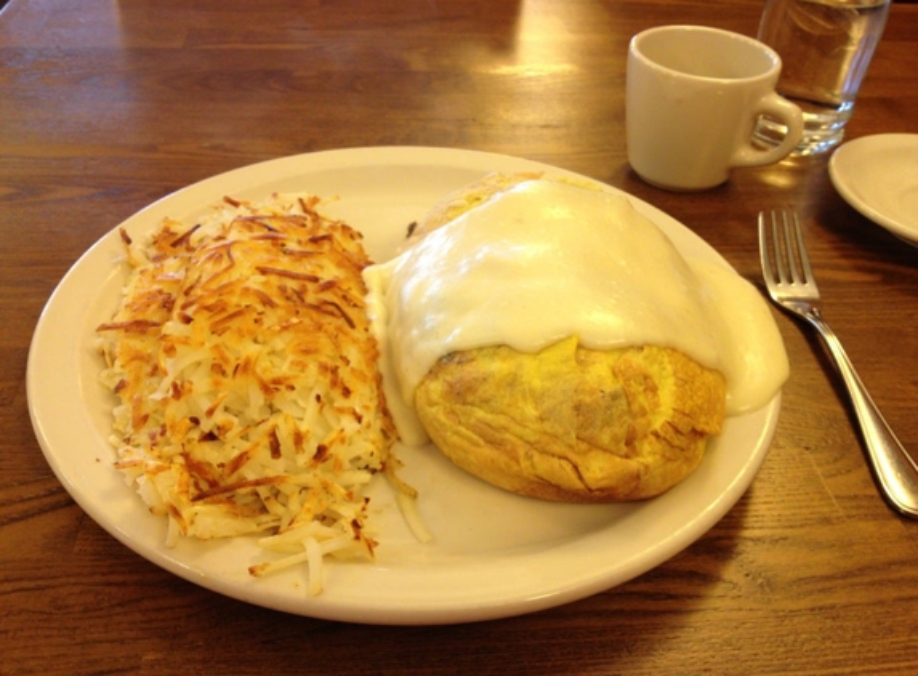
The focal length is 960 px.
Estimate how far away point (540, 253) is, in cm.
39.8
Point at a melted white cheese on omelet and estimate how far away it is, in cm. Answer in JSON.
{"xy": [563, 295], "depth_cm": 38.3}
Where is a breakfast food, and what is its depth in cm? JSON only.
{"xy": [566, 343], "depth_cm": 37.7}
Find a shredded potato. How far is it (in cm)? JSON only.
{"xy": [252, 382], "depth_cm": 38.5}
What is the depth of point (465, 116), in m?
0.660
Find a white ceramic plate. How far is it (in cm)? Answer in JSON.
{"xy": [450, 500], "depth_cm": 38.6}
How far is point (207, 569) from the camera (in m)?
0.325
